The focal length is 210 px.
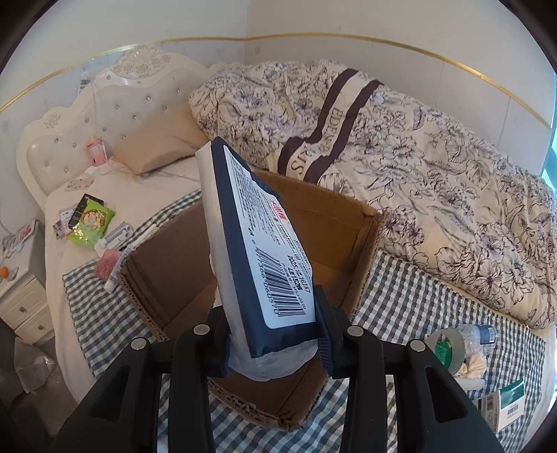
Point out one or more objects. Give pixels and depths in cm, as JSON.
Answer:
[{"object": "blue-and-white packet", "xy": [251, 265], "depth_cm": 8.4}, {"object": "open cardboard box", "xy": [352, 223], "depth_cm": 29.9}]

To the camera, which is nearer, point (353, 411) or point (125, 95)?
point (353, 411)

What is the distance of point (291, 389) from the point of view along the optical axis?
22.4cm

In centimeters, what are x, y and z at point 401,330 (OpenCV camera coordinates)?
(20.5, 15.9, 28.8)

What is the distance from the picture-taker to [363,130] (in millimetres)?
570

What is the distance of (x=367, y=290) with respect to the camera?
349 millimetres

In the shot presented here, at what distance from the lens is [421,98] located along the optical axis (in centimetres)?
73.5

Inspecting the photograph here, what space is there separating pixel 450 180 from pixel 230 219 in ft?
2.018

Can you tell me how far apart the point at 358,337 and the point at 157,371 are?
0.079 m

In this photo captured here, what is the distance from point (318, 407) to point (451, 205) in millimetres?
493

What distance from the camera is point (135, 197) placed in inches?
20.76

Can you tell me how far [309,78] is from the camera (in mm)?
631

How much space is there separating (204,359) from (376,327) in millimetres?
313

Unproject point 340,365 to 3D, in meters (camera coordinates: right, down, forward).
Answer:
(0.022, 0.046, 0.063)

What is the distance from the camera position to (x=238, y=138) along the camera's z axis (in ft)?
1.974

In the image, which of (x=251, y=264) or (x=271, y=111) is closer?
(x=251, y=264)

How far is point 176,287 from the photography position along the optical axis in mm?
279

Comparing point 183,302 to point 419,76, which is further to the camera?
point 419,76
